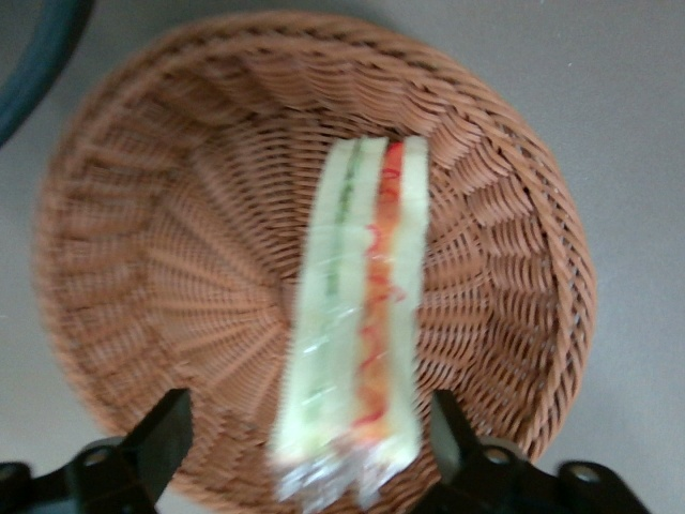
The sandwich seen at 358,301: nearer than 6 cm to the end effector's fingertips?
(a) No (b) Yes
(b)
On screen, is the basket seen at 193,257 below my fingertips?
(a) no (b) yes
(a)
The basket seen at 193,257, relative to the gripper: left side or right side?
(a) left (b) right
(a)
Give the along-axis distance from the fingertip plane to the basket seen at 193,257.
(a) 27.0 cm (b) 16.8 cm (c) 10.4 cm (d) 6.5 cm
(c)
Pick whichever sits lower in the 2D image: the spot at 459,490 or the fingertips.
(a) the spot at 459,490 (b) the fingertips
(a)
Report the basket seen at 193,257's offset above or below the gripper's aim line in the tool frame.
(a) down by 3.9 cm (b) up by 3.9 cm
(b)
